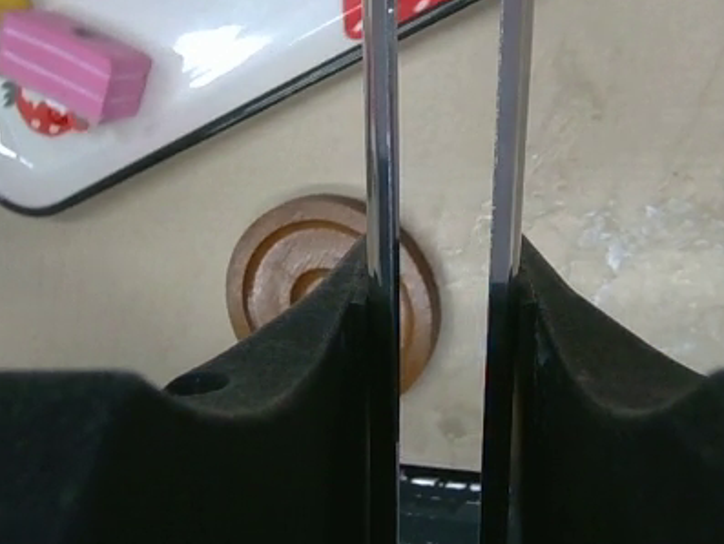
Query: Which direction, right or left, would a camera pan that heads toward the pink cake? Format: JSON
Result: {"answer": "left"}
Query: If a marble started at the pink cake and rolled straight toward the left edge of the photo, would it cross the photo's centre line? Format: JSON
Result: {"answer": "no"}
